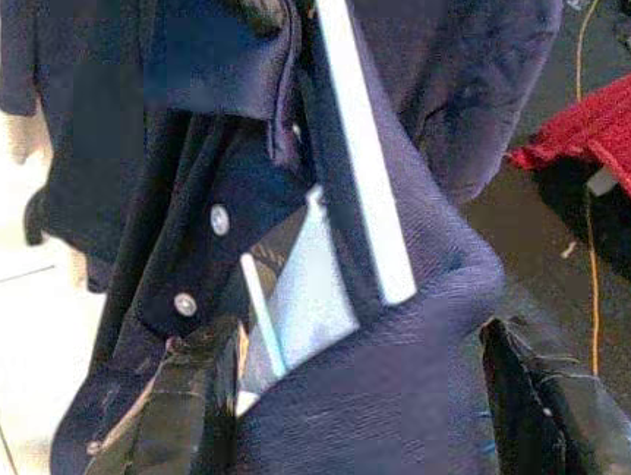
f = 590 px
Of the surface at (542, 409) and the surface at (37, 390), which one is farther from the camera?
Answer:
Comparing the surface at (37, 390) with the surface at (542, 409), the object at greater depth is the surface at (37, 390).
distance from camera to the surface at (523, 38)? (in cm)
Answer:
The camera is separated from the surface at (523, 38) by 42.1cm.
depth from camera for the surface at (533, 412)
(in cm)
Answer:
By my estimate, the surface at (533, 412) is 8.0cm from the camera.
